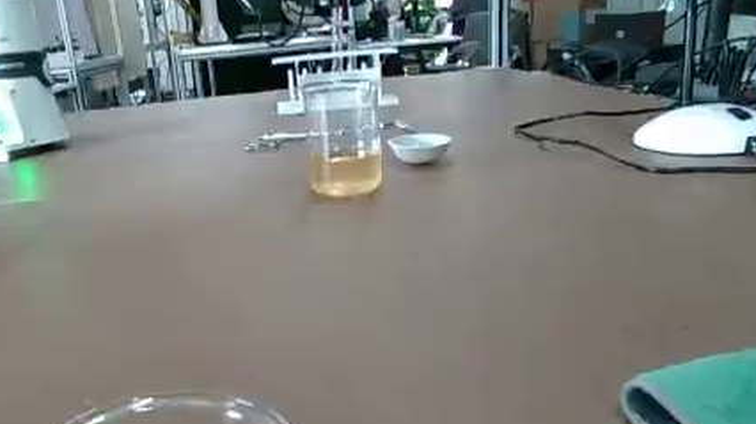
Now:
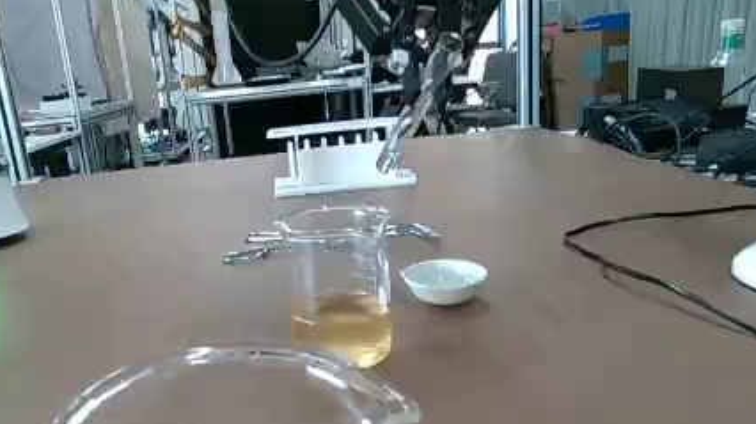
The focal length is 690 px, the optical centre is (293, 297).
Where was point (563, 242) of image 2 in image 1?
[514, 131]
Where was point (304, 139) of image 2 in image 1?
[303, 65]
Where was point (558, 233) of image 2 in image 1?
[510, 126]
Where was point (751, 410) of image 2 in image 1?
[617, 198]
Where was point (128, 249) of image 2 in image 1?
[161, 148]
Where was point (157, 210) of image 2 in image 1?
[176, 126]
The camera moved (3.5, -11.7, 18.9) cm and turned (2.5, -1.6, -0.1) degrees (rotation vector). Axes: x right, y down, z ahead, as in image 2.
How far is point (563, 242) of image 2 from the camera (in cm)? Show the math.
Same point in image 1: (514, 131)
Lens distortion: small
With the camera's turn undone = (514, 131) rotated by (-2.5, 1.6, 0.1) degrees = (533, 162)
Parallax in y = 162 - 242 = -80 px
Pixels from centre = 162 - 297 = -135 px
Depth = (focal length · move down - pixels from centre · move ahead) / parallax = (690 · (-11.7) - (-135) · 18.9) / (-80) = (-8073 - (-2551.5)) / (-80) = -5521.5 / (-80) = 69.0 cm
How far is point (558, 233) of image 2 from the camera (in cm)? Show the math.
Same point in image 1: (510, 126)
Lens distortion: small
With the camera's turn undone = (510, 126) rotated by (-2.5, 1.6, 0.1) degrees = (529, 157)
Parallax in y = 157 - 233 = -76 px
Pixels from centre = 157 - 297 = -140 px
Depth = (focal length · move down - pixels from centre · move ahead) / parallax = (690 · (-11.7) - (-140) · 18.9) / (-76) = (-8073 - (-2646)) / (-76) = -5427 / (-76) = 71.4 cm
